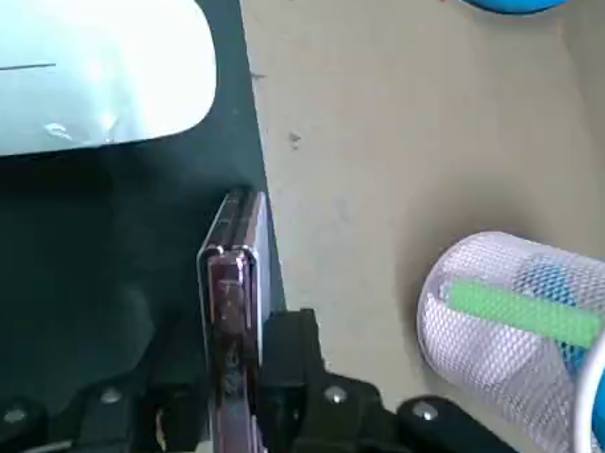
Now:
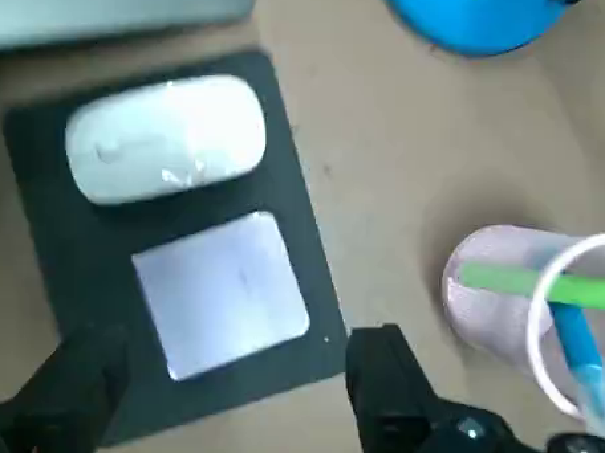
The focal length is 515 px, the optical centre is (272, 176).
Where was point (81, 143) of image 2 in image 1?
out of view
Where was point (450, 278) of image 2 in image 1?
[430, 295]
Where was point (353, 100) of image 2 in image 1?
[338, 47]
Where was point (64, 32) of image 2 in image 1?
out of view
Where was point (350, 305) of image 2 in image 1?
hidden
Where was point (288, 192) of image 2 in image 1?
[238, 166]
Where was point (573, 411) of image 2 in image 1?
out of view
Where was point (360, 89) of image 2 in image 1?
[348, 33]
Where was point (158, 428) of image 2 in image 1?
out of view
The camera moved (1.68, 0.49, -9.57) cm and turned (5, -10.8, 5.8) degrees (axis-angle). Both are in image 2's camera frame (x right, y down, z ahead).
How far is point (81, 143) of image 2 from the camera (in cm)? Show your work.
In image 1: out of view, so can't triangulate
Depth ~ 28.2 cm
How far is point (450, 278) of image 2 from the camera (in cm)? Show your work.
In image 1: (430, 295)
Lens distortion: small
Without the rotation = (430, 295) rotated by (-5, 10.8, -5.8) degrees = (565, 332)
Shift in x = 565 - 450 = 115 px
Pixels from centre = 565 - 272 = 293 px
Depth = (focal length * move right - pixels from centre * move ahead) / shift = (515 * 1.68 - 293 * (-9.57)) / 115 = (865.2 - (-2804.01)) / 115 = 3669.21 / 115 = 31.9 cm
